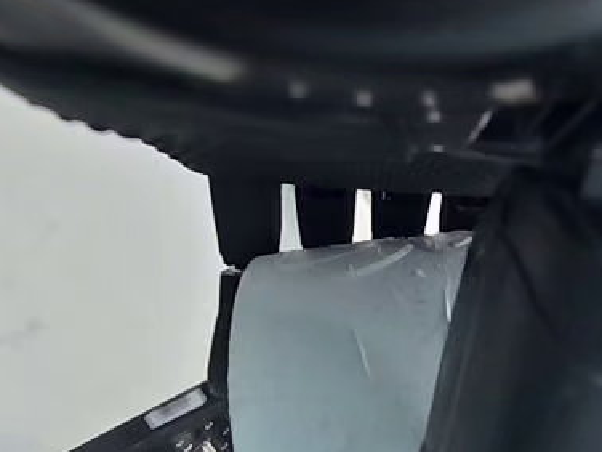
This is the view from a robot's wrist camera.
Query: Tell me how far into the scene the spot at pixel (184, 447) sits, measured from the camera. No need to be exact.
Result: 48 centimetres
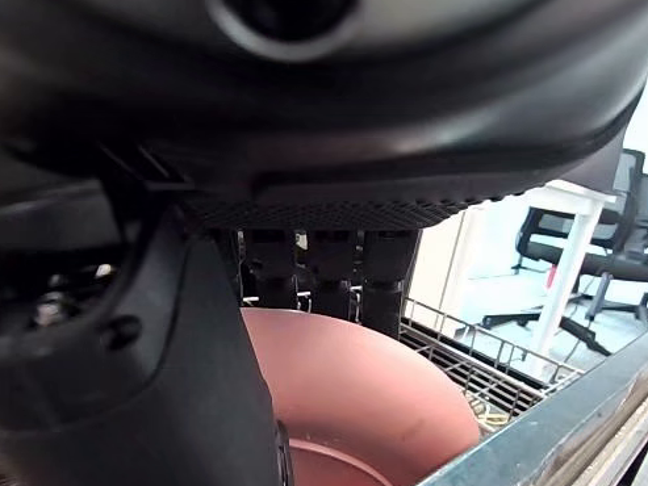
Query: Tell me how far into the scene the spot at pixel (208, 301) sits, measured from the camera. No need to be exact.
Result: 6 centimetres
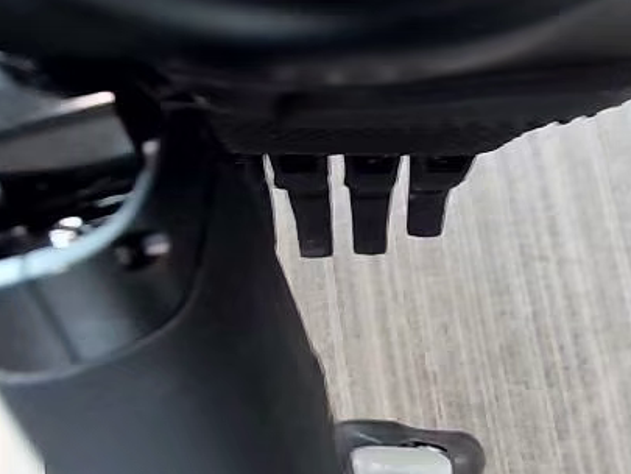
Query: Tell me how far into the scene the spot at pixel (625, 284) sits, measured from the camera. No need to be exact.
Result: 46 centimetres
